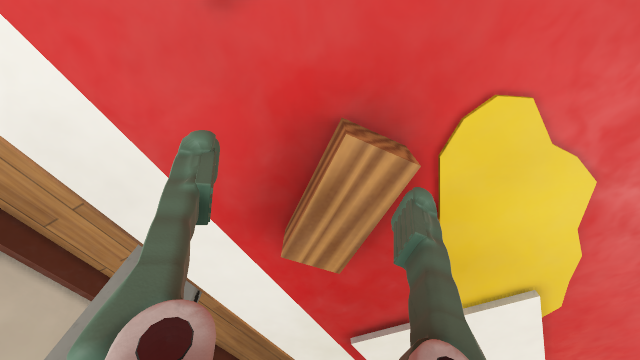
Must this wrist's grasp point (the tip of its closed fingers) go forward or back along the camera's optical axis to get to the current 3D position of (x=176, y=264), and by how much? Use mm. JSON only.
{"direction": "back", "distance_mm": 72}

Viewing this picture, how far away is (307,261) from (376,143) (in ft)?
0.413

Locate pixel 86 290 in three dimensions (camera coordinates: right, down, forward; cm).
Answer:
(-131.1, 62.0, 136.9)

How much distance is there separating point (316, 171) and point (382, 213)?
6.4 centimetres

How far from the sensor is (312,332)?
0.362 metres

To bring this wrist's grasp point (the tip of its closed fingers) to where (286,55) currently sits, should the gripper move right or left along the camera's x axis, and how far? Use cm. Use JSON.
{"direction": "left", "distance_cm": 2.0}

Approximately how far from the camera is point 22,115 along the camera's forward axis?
187 mm

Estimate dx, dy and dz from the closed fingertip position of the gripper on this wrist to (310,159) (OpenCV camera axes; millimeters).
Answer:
(-5, -19, 74)

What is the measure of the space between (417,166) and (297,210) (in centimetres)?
11.1

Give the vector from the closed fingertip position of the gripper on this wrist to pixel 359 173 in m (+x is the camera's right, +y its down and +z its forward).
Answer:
(0.032, -0.006, 0.041)

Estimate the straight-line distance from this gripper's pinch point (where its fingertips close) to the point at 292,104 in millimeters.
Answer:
78

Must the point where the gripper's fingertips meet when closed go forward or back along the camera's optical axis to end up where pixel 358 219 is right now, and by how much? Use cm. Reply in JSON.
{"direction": "forward", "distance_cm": 6.4}

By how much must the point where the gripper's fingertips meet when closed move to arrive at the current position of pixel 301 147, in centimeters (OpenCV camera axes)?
(-1.2, -2.8, 6.8)

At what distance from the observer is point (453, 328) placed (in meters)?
0.072

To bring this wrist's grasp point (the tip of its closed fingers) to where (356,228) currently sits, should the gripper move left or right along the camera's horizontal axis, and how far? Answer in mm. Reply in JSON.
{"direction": "right", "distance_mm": 34}

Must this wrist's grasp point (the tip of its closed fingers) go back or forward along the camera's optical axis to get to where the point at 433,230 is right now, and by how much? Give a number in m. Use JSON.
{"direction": "back", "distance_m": 0.022}

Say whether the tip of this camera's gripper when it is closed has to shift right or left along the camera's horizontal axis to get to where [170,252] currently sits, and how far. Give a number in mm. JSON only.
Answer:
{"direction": "left", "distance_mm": 37}

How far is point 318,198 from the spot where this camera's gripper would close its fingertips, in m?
0.054

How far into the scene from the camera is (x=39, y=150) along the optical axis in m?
0.202

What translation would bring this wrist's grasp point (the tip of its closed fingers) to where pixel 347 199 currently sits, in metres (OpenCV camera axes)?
(0.025, 0.014, 0.053)
